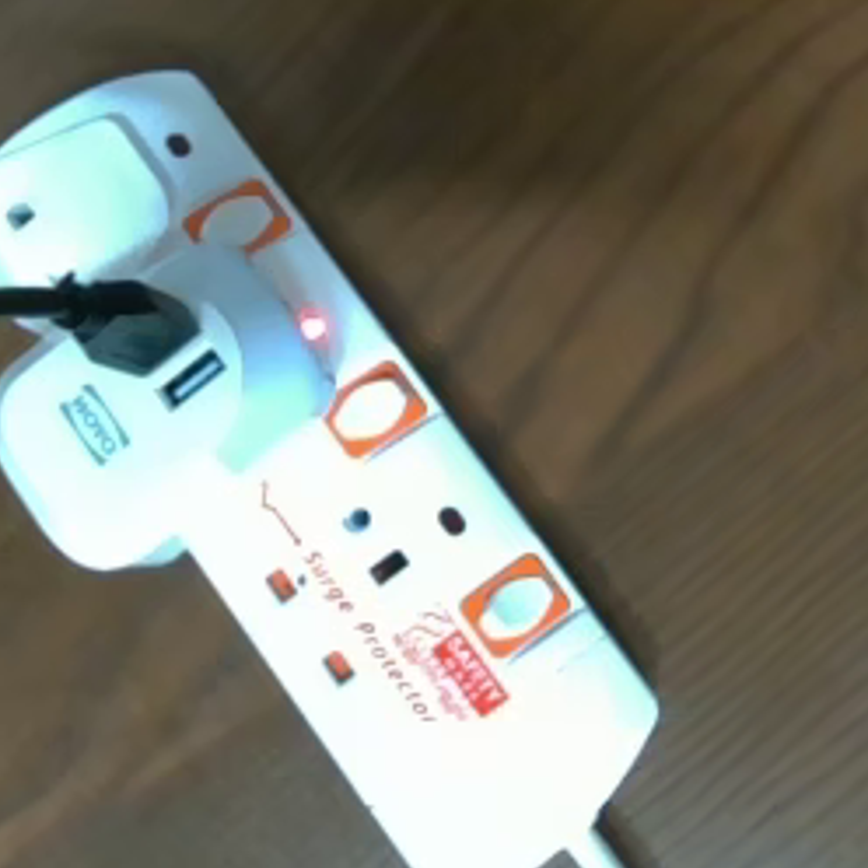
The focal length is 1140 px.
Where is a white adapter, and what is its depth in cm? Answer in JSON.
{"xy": [267, 453], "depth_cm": 23.8}
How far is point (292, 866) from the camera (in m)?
0.279
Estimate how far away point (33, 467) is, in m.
0.233
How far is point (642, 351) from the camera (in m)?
0.276
